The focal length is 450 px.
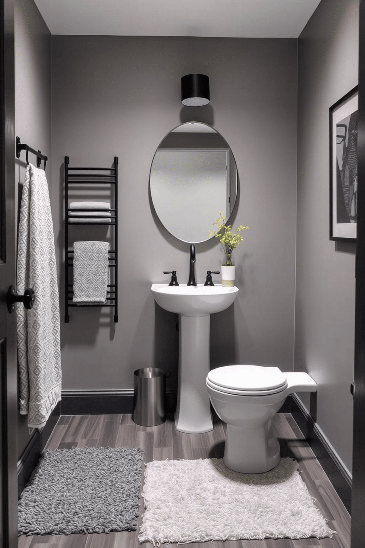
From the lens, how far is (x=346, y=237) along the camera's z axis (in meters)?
2.02

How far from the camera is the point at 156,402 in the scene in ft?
9.26

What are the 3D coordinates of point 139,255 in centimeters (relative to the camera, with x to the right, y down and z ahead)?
(-28, -12, 298)

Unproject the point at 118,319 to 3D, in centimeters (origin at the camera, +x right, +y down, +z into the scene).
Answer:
(-42, 30, 299)

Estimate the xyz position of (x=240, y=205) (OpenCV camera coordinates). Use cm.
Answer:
(39, -45, 298)

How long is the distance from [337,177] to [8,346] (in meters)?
1.66

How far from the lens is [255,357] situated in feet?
10.0

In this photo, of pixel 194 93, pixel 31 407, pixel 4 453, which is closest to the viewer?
pixel 4 453

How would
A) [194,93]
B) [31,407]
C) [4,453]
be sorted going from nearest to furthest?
[4,453] < [31,407] < [194,93]

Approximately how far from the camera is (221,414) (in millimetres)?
2240

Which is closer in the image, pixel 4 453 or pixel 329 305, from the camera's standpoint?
pixel 4 453

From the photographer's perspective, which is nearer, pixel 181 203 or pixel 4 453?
pixel 4 453

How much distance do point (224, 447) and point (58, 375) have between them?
984 mm

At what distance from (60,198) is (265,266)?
4.67ft

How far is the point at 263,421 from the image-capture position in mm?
2185

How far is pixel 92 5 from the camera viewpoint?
8.20 ft

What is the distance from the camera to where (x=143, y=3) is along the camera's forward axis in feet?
8.09

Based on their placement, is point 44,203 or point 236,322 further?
point 236,322

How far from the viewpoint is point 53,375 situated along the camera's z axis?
2.31 meters

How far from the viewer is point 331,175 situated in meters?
2.22

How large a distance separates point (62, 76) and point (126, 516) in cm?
255

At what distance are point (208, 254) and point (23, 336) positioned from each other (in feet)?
4.45

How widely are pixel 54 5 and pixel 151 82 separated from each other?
2.30ft
